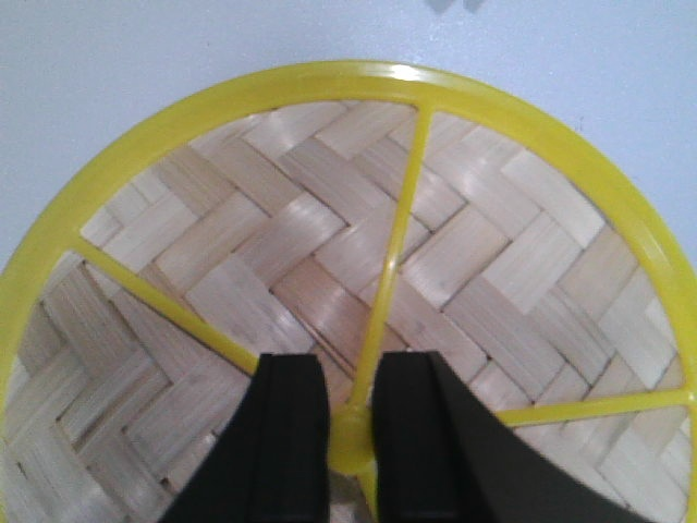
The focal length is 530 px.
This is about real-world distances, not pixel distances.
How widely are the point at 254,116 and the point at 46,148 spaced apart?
20.7 centimetres

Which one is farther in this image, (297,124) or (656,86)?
(656,86)

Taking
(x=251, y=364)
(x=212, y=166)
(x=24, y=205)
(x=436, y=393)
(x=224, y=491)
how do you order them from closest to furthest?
(x=224, y=491) < (x=436, y=393) < (x=251, y=364) < (x=212, y=166) < (x=24, y=205)

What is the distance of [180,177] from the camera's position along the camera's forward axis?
0.526ft

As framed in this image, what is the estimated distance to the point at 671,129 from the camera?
0.321 meters

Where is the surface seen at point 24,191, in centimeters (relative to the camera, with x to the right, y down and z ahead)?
(-18.3, -3.3, 30.9)

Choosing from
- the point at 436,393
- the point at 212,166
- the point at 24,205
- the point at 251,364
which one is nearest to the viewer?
the point at 436,393

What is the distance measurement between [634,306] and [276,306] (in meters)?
0.103

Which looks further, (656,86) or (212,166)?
(656,86)

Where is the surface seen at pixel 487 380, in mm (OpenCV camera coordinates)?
(38, 35, 143)

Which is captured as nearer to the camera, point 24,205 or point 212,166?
point 212,166

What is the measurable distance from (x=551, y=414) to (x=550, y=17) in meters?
0.277

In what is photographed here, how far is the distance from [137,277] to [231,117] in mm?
56

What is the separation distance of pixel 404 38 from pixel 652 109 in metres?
0.154

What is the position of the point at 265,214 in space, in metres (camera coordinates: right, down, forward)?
(-0.023, -0.010, 0.155)

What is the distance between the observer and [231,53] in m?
0.328

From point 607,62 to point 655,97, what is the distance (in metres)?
0.035

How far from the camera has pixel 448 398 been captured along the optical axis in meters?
0.093

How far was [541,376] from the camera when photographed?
0.145m

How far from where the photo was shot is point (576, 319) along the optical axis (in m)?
0.152

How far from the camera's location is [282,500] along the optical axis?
7.3cm

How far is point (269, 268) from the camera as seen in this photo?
15.0 centimetres

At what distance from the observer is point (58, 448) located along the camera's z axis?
0.139 meters
